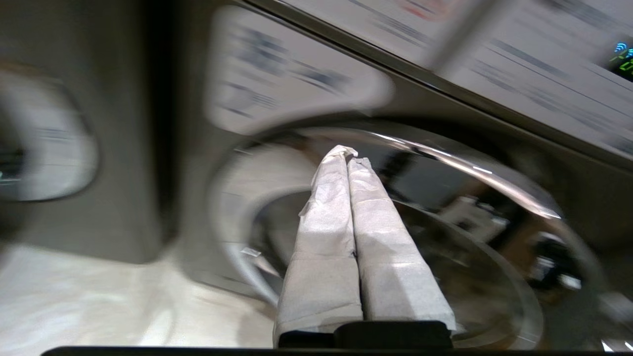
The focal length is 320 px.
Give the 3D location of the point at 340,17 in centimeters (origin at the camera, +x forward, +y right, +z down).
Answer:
(27.6, 2.1, -14.0)

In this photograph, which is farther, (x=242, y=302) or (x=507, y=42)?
(x=242, y=302)

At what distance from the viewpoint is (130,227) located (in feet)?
2.098

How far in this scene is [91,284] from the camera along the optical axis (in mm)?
883

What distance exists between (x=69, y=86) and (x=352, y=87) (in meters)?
0.325

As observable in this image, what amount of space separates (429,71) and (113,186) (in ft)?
1.660

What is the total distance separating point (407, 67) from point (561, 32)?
0.136 metres

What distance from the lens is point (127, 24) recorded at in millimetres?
298

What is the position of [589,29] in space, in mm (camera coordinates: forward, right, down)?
(288, 244, -134)

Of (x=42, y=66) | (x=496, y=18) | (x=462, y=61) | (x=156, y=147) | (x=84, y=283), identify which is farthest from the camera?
(x=84, y=283)

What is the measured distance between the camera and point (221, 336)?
92.1 centimetres

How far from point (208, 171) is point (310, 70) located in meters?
0.227

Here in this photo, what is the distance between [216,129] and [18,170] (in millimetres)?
329

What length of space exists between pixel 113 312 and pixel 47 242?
0.314 meters

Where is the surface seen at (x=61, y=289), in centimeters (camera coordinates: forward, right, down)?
(86.0, -67.9, 29.2)

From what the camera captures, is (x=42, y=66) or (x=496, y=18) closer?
(x=496, y=18)

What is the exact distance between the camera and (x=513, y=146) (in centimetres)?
40.7

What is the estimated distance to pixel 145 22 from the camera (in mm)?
297

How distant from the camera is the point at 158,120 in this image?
0.400m

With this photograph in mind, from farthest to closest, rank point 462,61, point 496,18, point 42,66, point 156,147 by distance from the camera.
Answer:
point 156,147, point 42,66, point 462,61, point 496,18

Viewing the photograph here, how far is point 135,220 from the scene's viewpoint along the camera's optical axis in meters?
0.611

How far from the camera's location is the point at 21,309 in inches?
31.91

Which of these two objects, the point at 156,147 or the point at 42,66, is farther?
the point at 156,147
